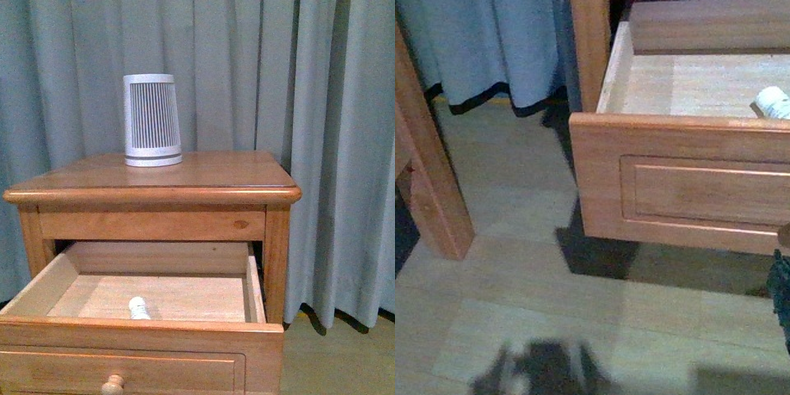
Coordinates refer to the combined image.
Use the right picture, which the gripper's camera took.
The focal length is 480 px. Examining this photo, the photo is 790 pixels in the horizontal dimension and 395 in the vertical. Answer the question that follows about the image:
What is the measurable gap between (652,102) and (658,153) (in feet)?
0.59

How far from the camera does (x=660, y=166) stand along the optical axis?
1.237 ft

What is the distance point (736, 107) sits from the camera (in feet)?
1.68

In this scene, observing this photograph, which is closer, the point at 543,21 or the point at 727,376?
the point at 727,376

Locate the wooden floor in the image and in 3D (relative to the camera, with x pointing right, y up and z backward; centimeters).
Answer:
[512,238], at (-13.8, -6.9, -81.5)

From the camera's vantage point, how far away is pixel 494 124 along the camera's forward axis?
1059 mm

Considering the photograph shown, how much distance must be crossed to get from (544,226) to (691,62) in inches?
15.18

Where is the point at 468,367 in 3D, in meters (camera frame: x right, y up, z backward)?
(-0.173, -0.236, -0.659)

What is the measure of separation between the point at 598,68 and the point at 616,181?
0.21 m

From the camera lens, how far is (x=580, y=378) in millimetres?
637

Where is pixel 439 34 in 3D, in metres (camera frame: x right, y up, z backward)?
(-0.309, 0.332, -0.921)

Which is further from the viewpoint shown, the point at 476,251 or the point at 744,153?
the point at 476,251

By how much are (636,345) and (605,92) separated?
37.1 centimetres

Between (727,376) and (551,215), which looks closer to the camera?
(727,376)

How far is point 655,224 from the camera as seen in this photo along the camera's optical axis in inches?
16.76

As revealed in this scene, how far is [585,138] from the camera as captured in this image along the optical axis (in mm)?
371

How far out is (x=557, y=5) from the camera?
0.88 m

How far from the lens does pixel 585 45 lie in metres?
0.54
